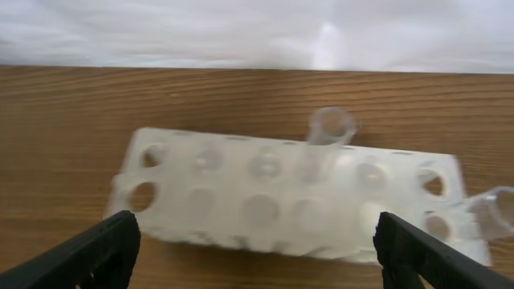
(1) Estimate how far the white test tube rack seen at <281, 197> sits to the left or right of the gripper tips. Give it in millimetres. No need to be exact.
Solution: 10 mm right
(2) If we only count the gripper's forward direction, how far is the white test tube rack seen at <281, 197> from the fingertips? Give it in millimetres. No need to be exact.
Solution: 37 mm
